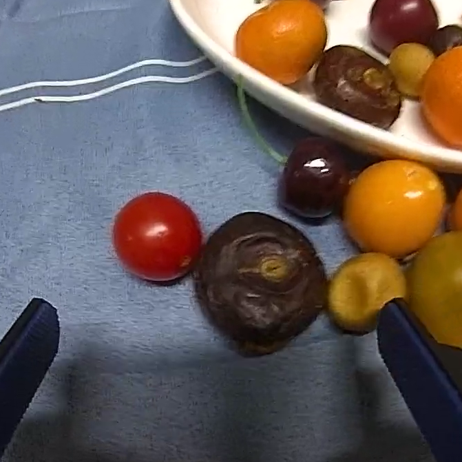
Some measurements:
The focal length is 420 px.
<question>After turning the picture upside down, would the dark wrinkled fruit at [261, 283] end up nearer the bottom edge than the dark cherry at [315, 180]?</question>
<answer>no</answer>
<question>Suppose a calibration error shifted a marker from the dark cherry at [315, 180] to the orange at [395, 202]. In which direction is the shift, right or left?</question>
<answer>right</answer>
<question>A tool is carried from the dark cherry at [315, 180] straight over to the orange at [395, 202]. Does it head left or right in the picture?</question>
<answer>right</answer>
